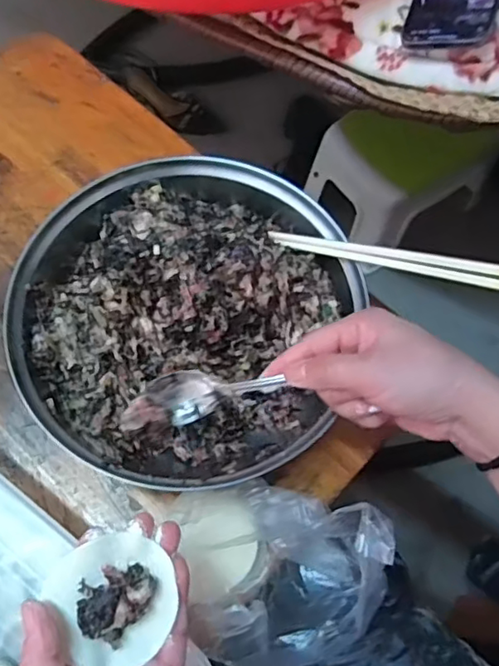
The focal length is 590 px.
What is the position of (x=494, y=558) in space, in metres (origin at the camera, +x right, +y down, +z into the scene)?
(0.141, 0.130, 0.347)

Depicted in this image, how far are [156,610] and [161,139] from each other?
45.7cm

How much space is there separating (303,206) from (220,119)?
0.856 meters

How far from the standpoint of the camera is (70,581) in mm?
313

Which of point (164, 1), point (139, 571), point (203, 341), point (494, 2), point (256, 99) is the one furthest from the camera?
point (256, 99)

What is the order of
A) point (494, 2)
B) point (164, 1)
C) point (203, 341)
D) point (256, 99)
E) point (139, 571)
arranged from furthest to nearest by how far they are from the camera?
point (256, 99), point (164, 1), point (494, 2), point (203, 341), point (139, 571)

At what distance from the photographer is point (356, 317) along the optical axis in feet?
1.238

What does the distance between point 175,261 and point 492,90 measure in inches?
13.06

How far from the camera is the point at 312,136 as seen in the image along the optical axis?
1228mm

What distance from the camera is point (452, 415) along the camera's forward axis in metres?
0.344

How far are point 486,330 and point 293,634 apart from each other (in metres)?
0.830

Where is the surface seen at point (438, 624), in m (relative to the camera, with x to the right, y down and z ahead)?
(0.155, 0.239, 0.493)

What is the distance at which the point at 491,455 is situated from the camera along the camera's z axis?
349 millimetres

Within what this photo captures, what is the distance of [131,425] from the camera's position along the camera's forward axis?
1.325 ft

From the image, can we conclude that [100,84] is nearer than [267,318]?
No

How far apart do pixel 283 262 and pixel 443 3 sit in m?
0.300

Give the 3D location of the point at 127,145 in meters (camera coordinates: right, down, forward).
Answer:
(-0.126, -0.193, 0.607)

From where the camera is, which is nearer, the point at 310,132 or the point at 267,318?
the point at 267,318

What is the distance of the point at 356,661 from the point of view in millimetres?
453

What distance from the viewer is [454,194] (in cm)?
121.1

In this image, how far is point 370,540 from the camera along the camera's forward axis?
14.56 inches

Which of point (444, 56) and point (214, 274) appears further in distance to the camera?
point (444, 56)

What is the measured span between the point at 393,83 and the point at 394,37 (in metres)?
0.042
